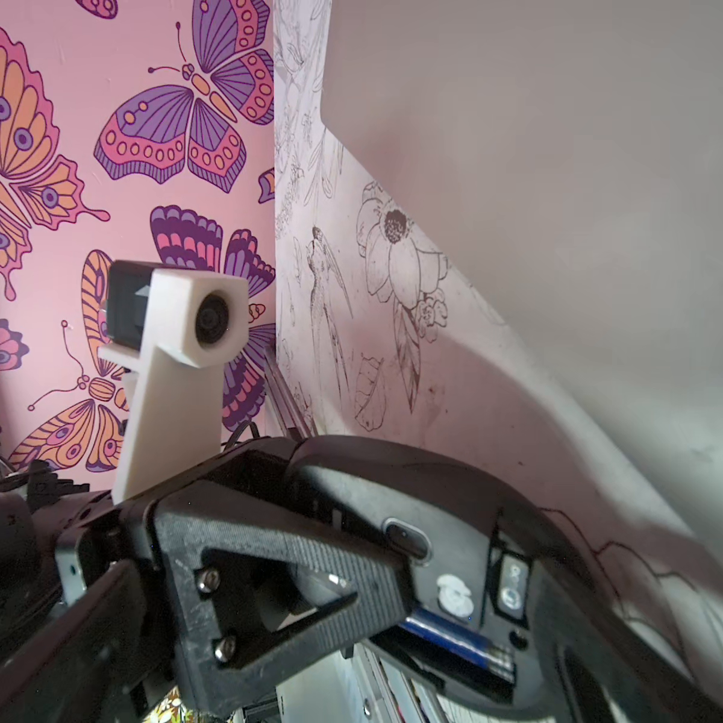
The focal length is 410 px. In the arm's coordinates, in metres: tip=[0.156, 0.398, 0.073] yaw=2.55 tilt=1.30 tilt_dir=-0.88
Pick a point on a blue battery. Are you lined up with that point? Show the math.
Blue battery: at (452, 637)
Going straight down, the gripper lands at: (453, 561)
Gap right in the image: about -0.001 m
Gap up in the image: about -0.022 m
Image right, in the arm's axes = (cos(yaw), sin(yaw)) = (cos(2.55), sin(2.55)) = (-0.830, 0.558)
Image up, in the arm's axes = (-sin(yaw), cos(yaw)) = (-0.558, -0.830)
Move = gap right * image right + gap up * image up = -0.001 * (-0.830, 0.558) + (-0.022) * (-0.558, -0.830) = (0.013, 0.018) m
Target = tip + move = (0.156, 0.398) + (0.013, 0.018) = (0.169, 0.416) m
Length of the move = sqrt(0.013^2 + 0.018^2) = 0.022 m
Lined up (within 0.02 m)? 0.022 >= 0.02, so no
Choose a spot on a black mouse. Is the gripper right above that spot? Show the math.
Black mouse: at (452, 502)
Going straight down, the gripper lands at: (453, 561)
Gap right in the image: about -0.006 m
Gap up in the image: about 0.012 m
Image right, in the arm's axes = (cos(yaw), sin(yaw)) = (cos(2.55), sin(2.55)) = (-0.830, 0.558)
Image up, in the arm's axes = (-sin(yaw), cos(yaw)) = (-0.558, -0.830)
Move = gap right * image right + gap up * image up = -0.006 * (-0.830, 0.558) + 0.012 * (-0.558, -0.830) = (-0.002, -0.013) m
Target = tip + move = (0.156, 0.398) + (-0.002, -0.013) = (0.154, 0.385) m
Length of the move = sqrt((-0.002)^2 + (-0.013)^2) = 0.013 m
Lined up (within 0.02 m)? 0.013 < 0.02, so yes
